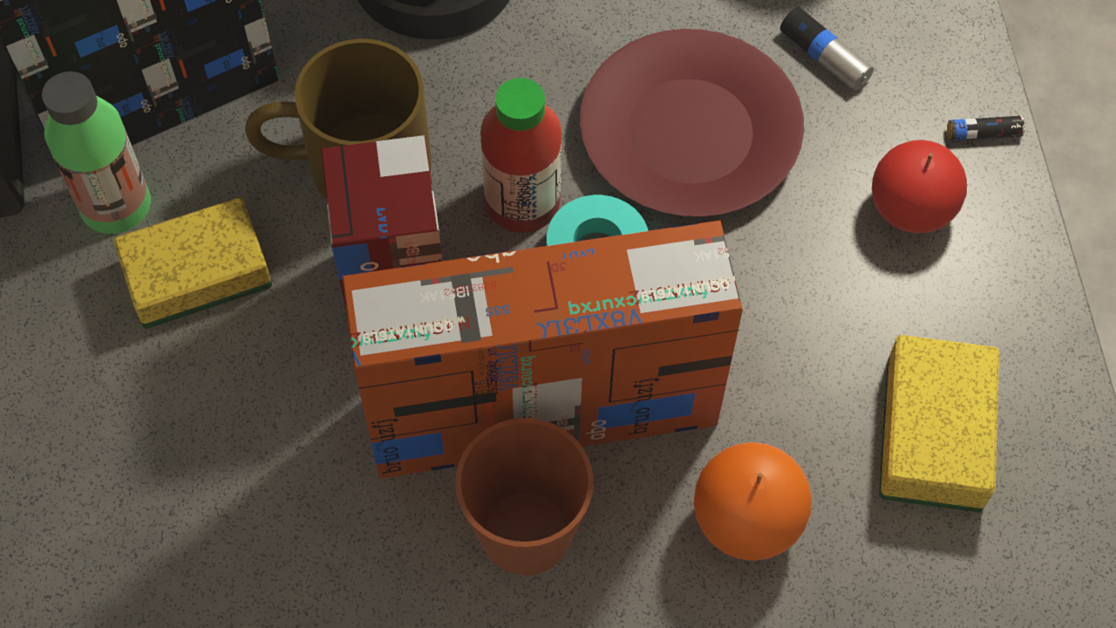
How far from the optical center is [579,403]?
100.3 centimetres

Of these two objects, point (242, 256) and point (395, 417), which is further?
point (242, 256)

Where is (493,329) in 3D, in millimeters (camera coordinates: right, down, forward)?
(-35, 8, 923)

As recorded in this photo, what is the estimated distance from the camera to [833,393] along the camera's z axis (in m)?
1.08

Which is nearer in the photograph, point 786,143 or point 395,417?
point 395,417

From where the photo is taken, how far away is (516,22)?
121.2 cm

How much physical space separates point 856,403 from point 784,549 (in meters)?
0.13

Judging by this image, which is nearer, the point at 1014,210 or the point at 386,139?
the point at 386,139

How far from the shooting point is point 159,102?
44.87 inches

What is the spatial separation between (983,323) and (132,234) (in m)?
0.55

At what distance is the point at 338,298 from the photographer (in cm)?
110.9

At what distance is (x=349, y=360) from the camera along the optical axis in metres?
1.09

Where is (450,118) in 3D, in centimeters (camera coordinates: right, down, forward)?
(-7.4, -13.4, 117.4)

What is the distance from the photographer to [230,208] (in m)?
1.10

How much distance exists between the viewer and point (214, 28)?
110.7 centimetres

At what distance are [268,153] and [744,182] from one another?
0.32m

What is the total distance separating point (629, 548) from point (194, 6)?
43.4 cm
